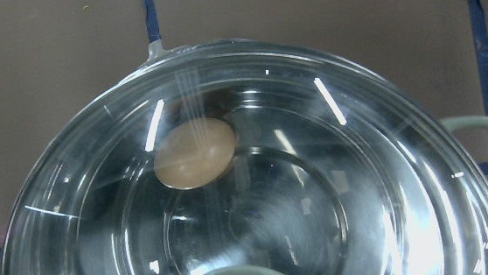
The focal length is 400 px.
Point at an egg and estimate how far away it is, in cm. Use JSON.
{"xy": [193, 155], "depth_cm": 26.9}
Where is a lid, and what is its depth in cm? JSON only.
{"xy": [279, 158], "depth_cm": 28.0}
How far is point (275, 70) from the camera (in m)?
0.207
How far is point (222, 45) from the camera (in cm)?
20.1
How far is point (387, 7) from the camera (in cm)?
30.4
